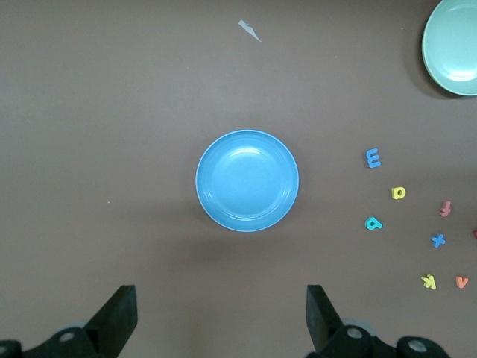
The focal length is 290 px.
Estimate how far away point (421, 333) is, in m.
0.642
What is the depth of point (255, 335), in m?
0.624
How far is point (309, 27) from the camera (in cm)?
54.5
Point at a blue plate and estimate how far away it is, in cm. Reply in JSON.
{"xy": [247, 171], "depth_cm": 57.2}
